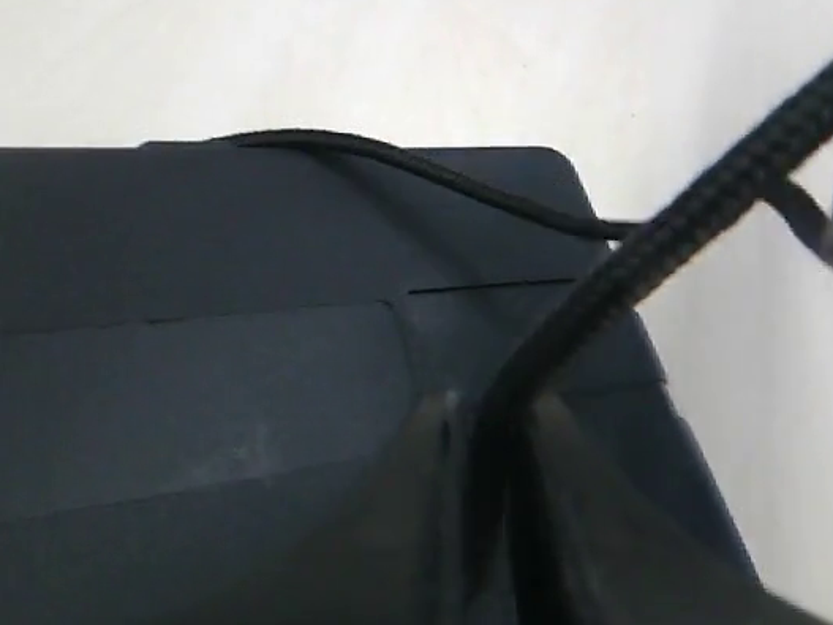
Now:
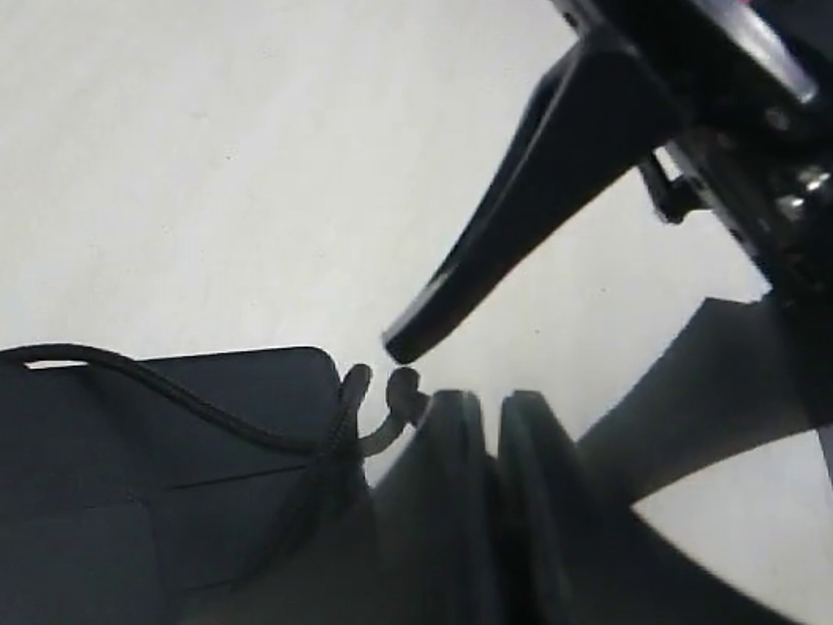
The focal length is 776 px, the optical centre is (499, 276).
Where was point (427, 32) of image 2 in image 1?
out of view
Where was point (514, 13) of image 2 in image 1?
out of view
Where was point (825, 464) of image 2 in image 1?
out of view
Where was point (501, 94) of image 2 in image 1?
out of view
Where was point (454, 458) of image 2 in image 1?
on the gripper
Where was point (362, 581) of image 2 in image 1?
on the gripper
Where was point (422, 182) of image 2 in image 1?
out of view
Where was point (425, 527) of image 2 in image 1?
on the gripper
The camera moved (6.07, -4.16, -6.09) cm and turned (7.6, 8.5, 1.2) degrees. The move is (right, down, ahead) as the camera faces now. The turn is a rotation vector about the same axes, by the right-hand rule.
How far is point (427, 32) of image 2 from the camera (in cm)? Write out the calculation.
Match in image 1: out of view, so can't triangulate
Depth by eye ~ 72.0 cm
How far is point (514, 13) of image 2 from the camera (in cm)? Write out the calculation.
Match in image 1: out of view, so can't triangulate
Depth by eye ~ 82.2 cm
